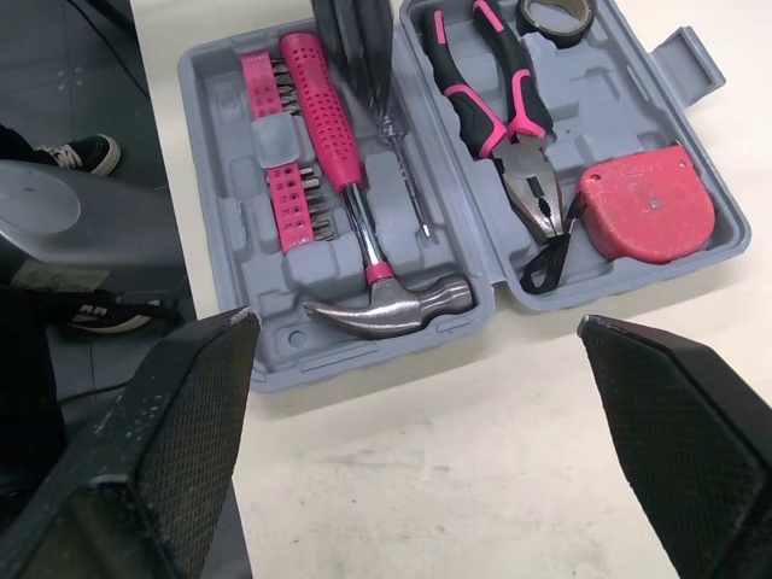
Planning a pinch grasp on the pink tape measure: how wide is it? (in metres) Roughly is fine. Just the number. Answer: 0.06
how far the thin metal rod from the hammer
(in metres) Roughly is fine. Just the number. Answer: 0.04
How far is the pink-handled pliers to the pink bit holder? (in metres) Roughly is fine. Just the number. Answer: 0.12
